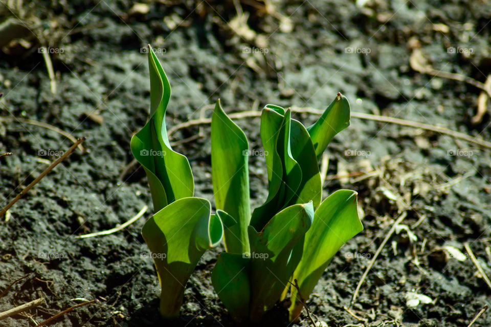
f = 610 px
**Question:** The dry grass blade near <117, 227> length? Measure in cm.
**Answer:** The longest visible dimension of the dry grass blade near <117, 227> is 5.1 cm.

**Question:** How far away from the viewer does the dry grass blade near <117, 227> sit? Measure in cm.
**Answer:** The dry grass blade near <117, 227> appears at a camera distance of 39.2 cm.

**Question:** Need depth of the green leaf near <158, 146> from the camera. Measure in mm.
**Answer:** Seen from the camera, the green leaf near <158, 146> lies at a depth of 307 mm.

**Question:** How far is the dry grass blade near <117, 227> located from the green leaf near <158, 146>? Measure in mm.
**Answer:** The distance from the dry grass blade near <117, 227> to the green leaf near <158, 146> is 106 mm.

